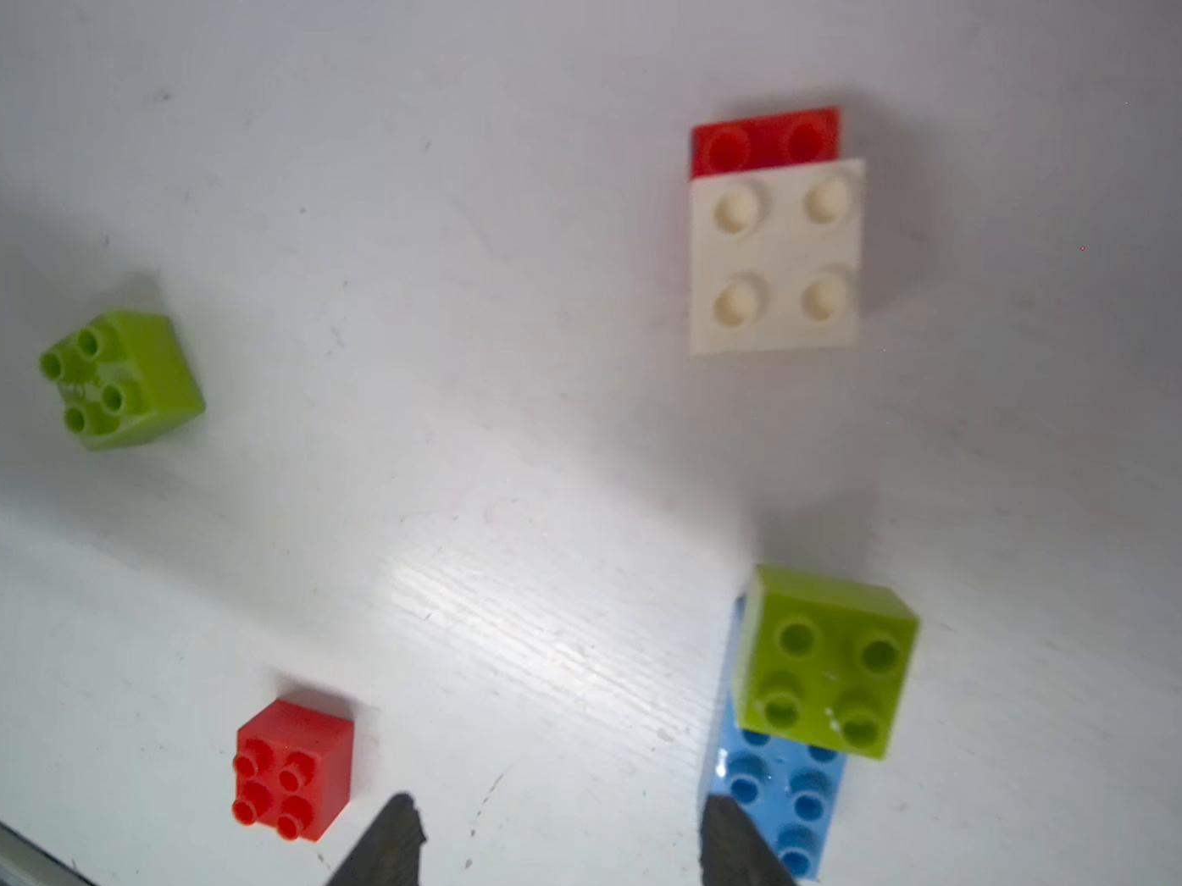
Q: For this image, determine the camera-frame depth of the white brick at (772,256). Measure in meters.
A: approx. 0.109 meters
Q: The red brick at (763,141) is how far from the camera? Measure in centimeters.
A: approx. 12.1 centimeters
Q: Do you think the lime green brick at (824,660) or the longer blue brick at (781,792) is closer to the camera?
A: the lime green brick
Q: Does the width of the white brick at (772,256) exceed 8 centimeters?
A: no
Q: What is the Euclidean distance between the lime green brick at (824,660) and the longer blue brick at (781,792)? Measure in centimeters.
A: approx. 4.8 centimeters
